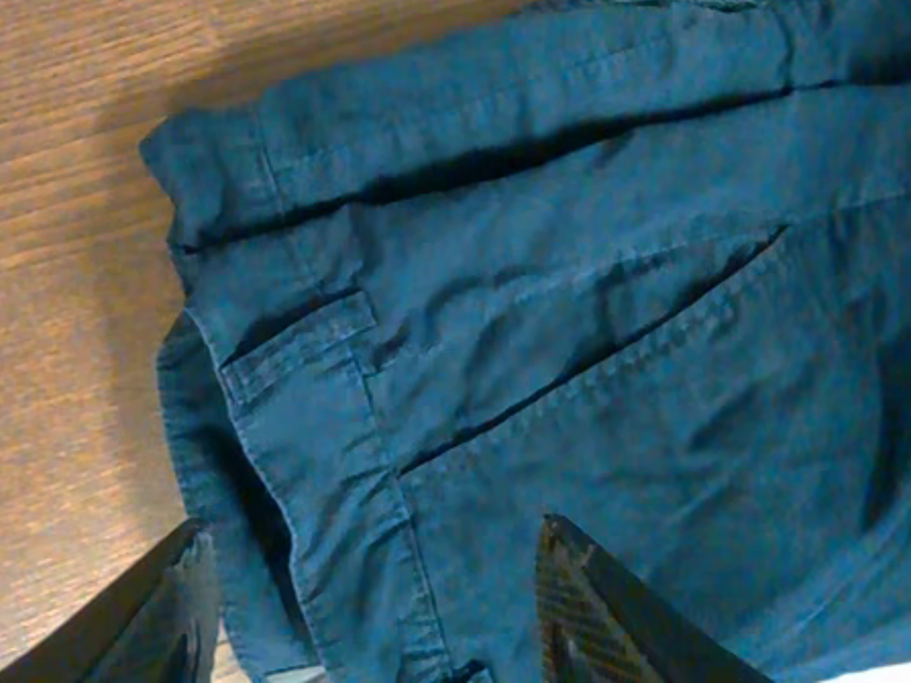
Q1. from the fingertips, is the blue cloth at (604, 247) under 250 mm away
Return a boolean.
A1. true

